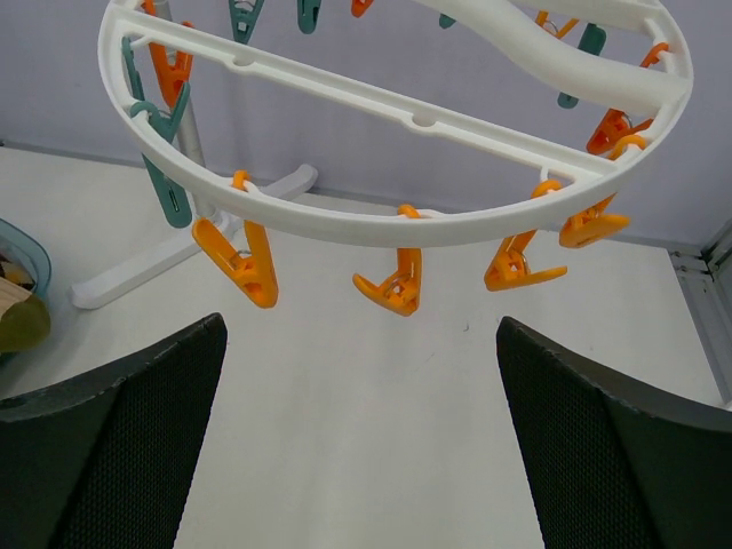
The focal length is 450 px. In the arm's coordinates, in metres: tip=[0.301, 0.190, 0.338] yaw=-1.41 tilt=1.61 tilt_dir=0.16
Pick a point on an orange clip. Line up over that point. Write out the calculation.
Orange clip: at (253, 273)
Going straight down, the gripper lands at: (354, 543)
Gap right in the picture ≈ -0.054 m
Gap up in the picture ≈ 0.062 m
Picture right, in the arm's axes = (cos(yaw), sin(yaw)) = (cos(-1.41), sin(-1.41)) = (0.160, -0.987)
Picture up, in the arm's axes = (-sin(yaw), cos(yaw)) = (0.987, 0.160)
Move = gap right * picture right + gap up * picture up = -0.054 * (0.160, -0.987) + 0.062 * (0.987, 0.160) = (0.053, 0.063) m
New position = tip + move = (0.301, 0.190) + (0.053, 0.063) = (0.354, 0.253) m
Length of the move = sqrt(0.053^2 + 0.063^2) = 0.082 m
Already lined up (within 0.02 m)? 0.082 >= 0.02, so no
